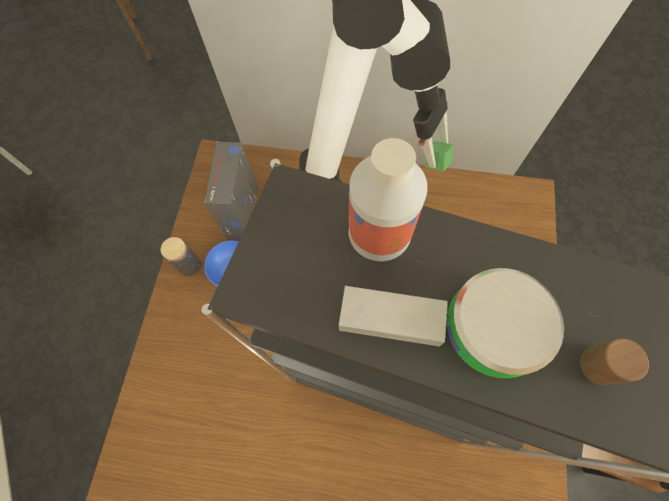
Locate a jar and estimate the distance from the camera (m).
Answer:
[181,256], 1.036 m

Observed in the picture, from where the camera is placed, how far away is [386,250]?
0.37 m

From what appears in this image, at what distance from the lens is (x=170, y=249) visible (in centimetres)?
103.3

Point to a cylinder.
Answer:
[615, 362]

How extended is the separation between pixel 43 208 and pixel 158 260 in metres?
0.71

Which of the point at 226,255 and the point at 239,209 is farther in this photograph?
the point at 226,255

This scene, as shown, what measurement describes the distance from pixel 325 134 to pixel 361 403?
61.5 centimetres

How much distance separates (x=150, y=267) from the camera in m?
2.09

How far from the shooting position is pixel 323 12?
1108mm

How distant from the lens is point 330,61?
0.74m

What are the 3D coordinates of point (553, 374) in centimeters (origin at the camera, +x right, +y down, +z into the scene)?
(17.9, 10.2, 35.1)

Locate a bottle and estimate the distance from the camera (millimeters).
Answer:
(385,200), 304 millimeters

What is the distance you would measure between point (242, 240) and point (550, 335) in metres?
0.27

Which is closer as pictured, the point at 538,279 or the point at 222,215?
the point at 538,279

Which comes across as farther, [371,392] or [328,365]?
[371,392]

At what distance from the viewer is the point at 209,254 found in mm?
1129

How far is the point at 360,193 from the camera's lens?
31.2 centimetres

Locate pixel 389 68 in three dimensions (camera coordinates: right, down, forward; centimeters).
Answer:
(15.9, -53.0, 124.6)

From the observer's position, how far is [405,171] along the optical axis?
284 millimetres

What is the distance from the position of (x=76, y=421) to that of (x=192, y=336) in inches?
46.26

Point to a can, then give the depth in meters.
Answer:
(505,323), 0.333 meters
